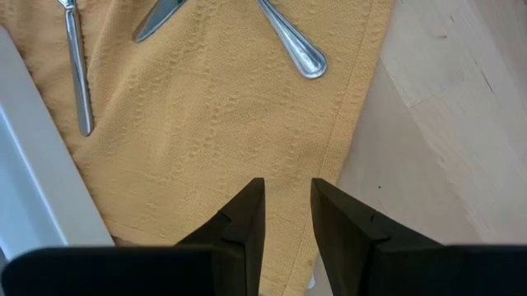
Q1. What is the forward (approach-axis) distance from the jaw tips to the silver utensil handle located at [85, 117]?
A1. 13.3 centimeters from the fingertips.

Q2. What's the planar correction from the current tool axis to the shiny silver spoon-like utensil located at [306, 56]?
A2. Just 2.2 centimeters right and 5.0 centimeters up.

Q3. how far is the silver utensil handle located at [85, 117] off the gripper centerline, left or right?
A3. Maybe 16.9 centimeters left.

